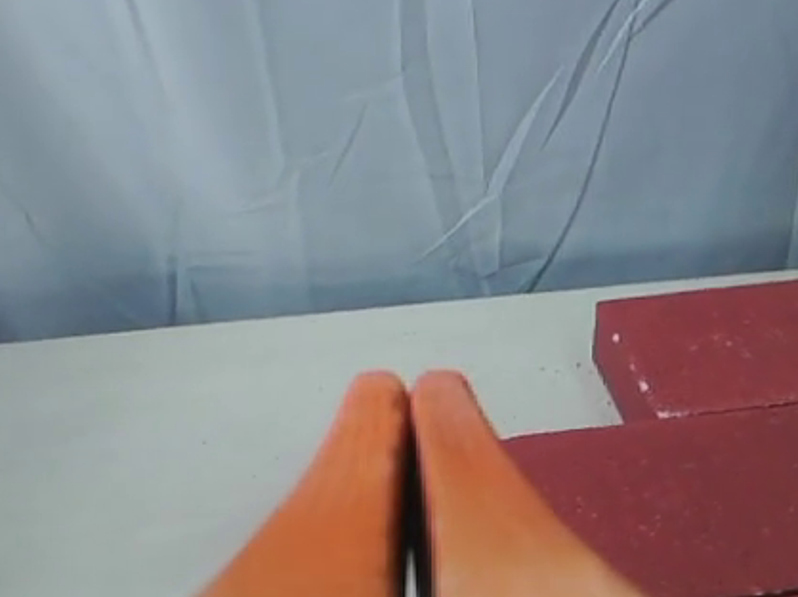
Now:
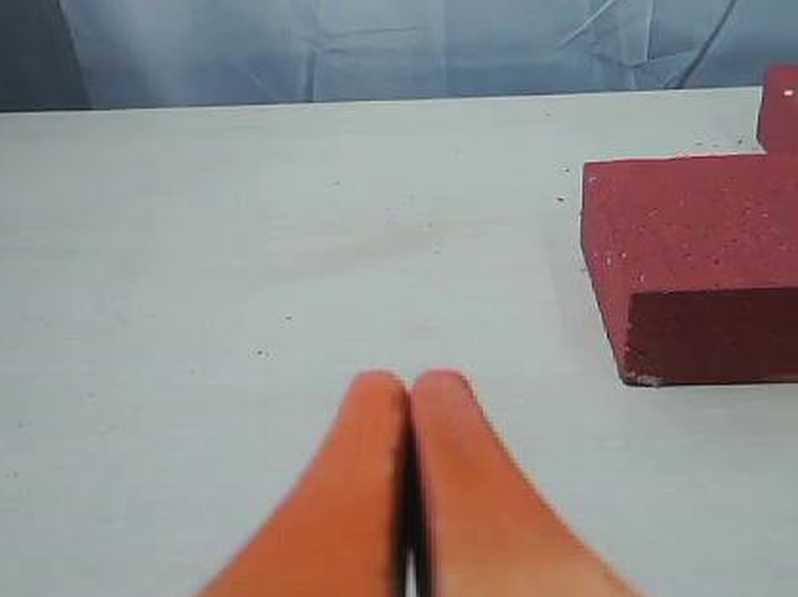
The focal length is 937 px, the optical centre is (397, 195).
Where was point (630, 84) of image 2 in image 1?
[486, 291]
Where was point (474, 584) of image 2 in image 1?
on the gripper
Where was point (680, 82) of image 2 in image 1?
[531, 286]
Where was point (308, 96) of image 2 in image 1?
[172, 318]
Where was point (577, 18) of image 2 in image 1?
[430, 234]
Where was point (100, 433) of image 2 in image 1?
out of view
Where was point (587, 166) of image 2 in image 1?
hidden
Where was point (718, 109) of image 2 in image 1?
[561, 326]
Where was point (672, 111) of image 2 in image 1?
[520, 330]
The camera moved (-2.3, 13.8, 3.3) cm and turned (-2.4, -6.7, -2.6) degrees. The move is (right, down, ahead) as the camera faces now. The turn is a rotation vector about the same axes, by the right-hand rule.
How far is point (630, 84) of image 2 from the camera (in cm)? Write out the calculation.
Same point in image 1: (486, 291)
Lens distortion: small
Corrected for the turn = (486, 291) rotated by (2.4, 6.7, 2.6) degrees = (594, 259)
Parallax in y = 259 − 84 = 175 px
Pixels from centre = 259 − 195 = 64 px
Depth = (focal length × move down − pixels from centre × move ahead) ÷ parallax = (937 × 13.8 − 64 × 3.3) ÷ 175 = (12930.6 − 211.2) ÷ 175 = 12719.4 ÷ 175 = 72.7 cm
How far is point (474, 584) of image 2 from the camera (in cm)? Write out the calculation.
Same point in image 1: it moves with the camera, so can't triangulate
Depth by eye ≈ 7.1 cm
